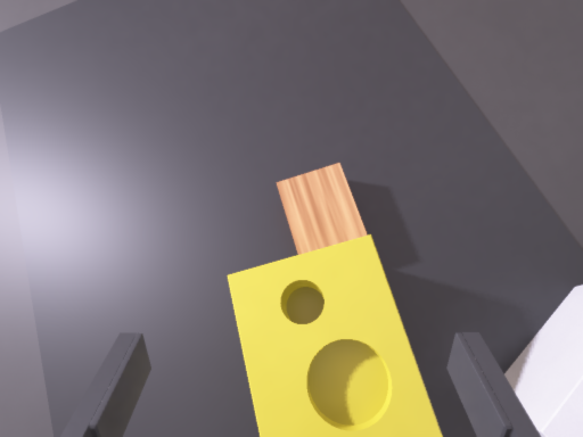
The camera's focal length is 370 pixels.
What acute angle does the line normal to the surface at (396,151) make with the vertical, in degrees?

0

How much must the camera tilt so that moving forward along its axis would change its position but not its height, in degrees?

70

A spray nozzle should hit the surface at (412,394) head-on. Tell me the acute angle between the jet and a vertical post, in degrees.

0

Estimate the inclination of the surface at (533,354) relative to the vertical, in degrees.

0

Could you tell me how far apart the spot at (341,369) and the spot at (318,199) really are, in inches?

4

